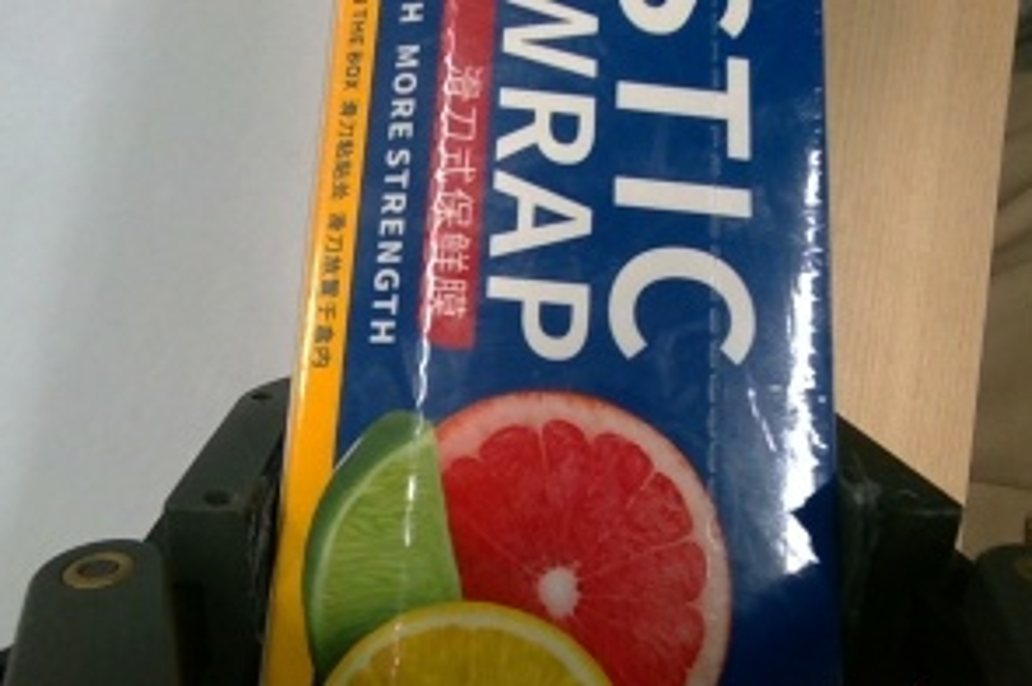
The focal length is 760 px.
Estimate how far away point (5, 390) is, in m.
0.17
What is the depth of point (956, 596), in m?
0.07
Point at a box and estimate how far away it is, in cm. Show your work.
Pixel: (578, 351)
Edges: (292, 420), (830, 420)
Span in the image = 830 − 292 = 538 px
Actual span ≈ 5.5 cm
Distance from the camera = focal length × actual span / span in the image = 760 × 5.5 / 538 = 7.8 cm
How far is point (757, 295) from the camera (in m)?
0.08
